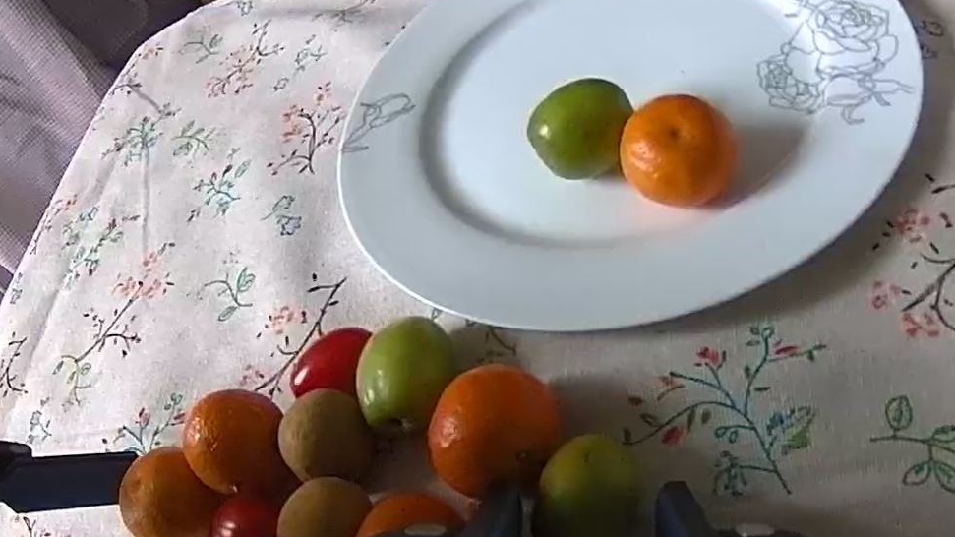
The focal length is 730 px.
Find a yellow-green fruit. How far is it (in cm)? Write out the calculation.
Location: (588, 497)
Endpoints: (536, 492), (638, 513)
Span in the image = √((638 - 536)² + (513 - 492)²) = 104 px
Real span ≈ 2.3 cm
Depth = focal length × real span / span in the image = 730 × 2.3 / 104 = 16.1 cm
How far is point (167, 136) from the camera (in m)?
0.340
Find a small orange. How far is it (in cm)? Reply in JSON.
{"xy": [677, 149], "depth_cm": 19.2}
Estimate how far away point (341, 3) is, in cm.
34.9
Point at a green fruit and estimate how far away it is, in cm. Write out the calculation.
Location: (581, 128)
Endpoints: (566, 178), (590, 77)
Span in the image = √((590 - 566)² + (178 - 77)²) = 104 px
Real span ≈ 3.1 cm
Depth = focal length × real span / span in the image = 730 × 3.1 / 104 = 21.8 cm
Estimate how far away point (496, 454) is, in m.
0.166
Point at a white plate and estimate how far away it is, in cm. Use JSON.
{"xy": [448, 216], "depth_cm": 23.0}
